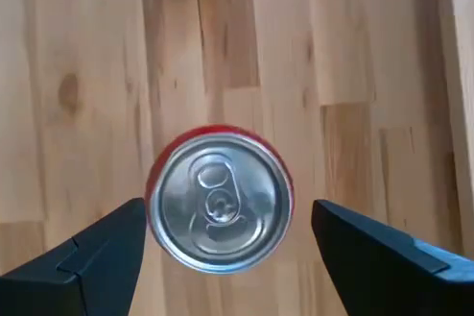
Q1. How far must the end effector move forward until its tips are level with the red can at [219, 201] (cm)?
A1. 0.9 cm

